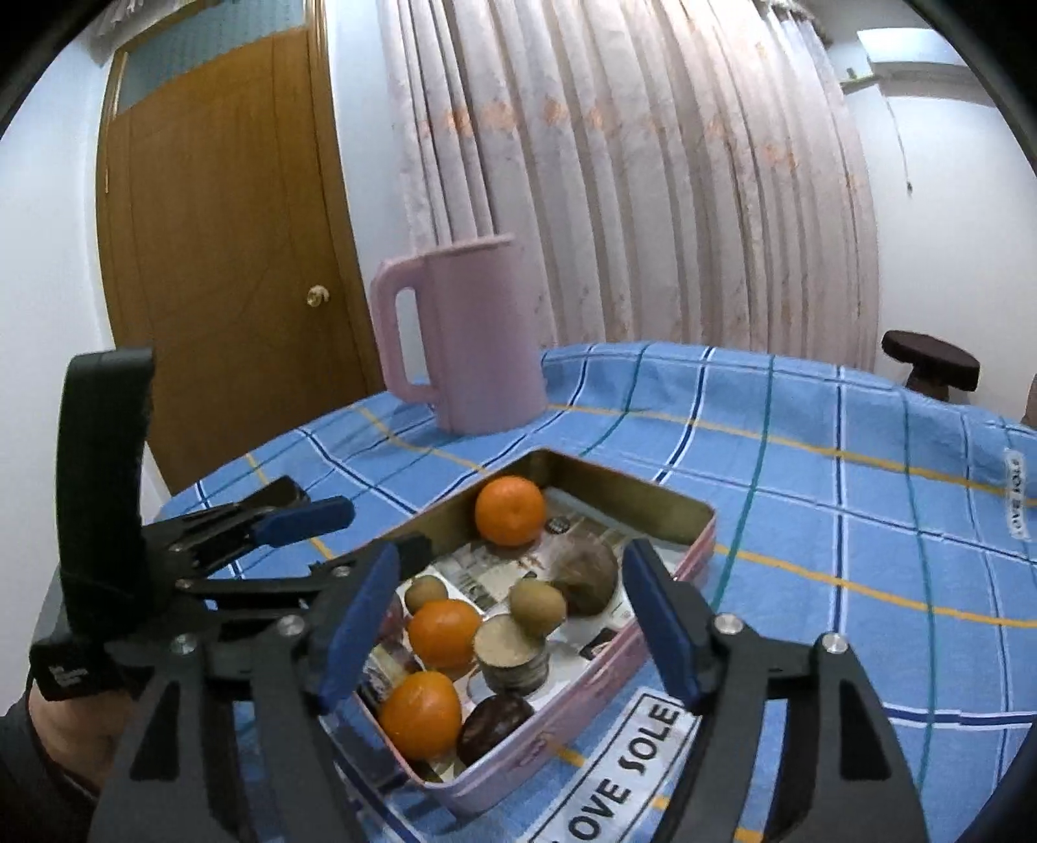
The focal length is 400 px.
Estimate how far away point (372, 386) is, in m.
1.114
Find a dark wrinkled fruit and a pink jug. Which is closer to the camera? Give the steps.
Dark wrinkled fruit: pixel (498, 715), depth ≈ 12.9 cm
Pink jug: pixel (473, 303), depth ≈ 39.4 cm
Depths: 12.9 < 39.4
Closer: dark wrinkled fruit
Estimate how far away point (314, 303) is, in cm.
94.9
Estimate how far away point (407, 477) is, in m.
0.377
